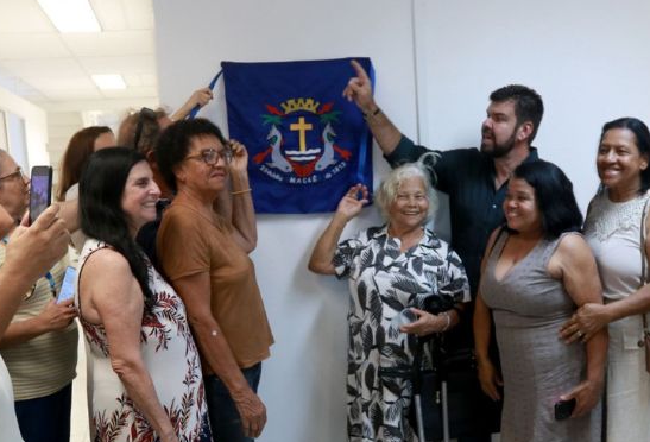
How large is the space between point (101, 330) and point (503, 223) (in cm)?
152

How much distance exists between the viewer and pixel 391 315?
2564 mm

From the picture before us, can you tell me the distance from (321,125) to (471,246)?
807 millimetres

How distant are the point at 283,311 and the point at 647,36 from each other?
2073 mm

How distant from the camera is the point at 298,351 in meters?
2.87

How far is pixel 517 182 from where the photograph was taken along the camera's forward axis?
231cm

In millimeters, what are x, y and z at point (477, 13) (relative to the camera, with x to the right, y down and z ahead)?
(667, -907, 2909)

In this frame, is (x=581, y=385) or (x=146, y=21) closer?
(x=581, y=385)

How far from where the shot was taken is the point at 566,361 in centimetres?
224

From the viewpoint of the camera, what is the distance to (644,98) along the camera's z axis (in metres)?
3.04

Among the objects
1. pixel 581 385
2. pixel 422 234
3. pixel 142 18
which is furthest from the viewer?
pixel 142 18

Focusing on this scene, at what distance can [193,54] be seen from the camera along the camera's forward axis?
272 cm

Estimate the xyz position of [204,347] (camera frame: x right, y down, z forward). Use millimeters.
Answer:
(-377, 399, 2096)

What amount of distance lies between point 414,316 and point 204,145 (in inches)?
40.3

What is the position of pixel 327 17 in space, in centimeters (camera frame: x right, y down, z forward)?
(1, -85, 281)

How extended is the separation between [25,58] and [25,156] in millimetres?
2016

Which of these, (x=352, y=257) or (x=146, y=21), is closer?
(x=352, y=257)

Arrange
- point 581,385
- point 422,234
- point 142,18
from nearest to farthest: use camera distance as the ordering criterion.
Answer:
point 581,385, point 422,234, point 142,18

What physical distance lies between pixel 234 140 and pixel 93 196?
0.96 meters

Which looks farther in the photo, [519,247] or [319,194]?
[319,194]

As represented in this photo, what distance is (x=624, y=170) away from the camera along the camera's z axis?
2296 mm

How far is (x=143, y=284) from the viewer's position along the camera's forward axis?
70.9 inches

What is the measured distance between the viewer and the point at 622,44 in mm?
3013
